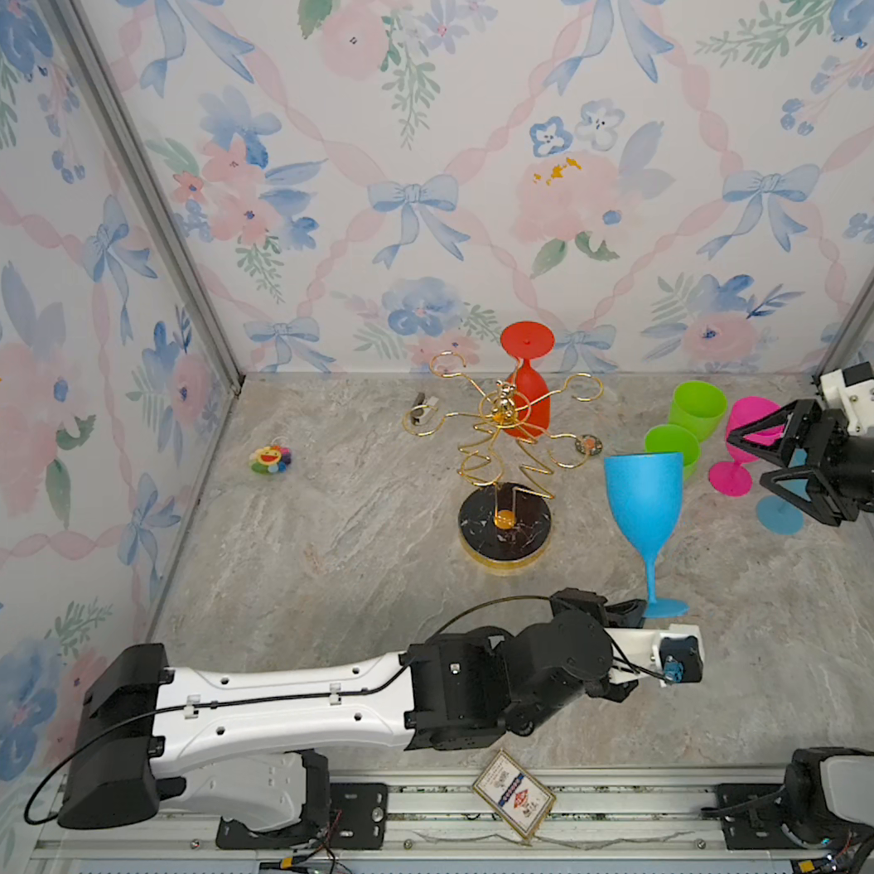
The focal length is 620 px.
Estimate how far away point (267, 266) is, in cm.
107.3
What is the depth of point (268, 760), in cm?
44.7
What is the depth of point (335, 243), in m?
1.047
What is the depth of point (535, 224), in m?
1.018
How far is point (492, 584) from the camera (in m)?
0.955
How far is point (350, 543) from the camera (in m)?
1.003
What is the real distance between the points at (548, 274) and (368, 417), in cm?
42.6
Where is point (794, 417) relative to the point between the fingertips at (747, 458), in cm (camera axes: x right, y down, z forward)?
0.8, -3.9, -8.5
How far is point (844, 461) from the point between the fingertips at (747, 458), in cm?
11.1
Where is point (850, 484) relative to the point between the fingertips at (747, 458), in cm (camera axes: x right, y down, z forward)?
4.9, 2.0, -10.3
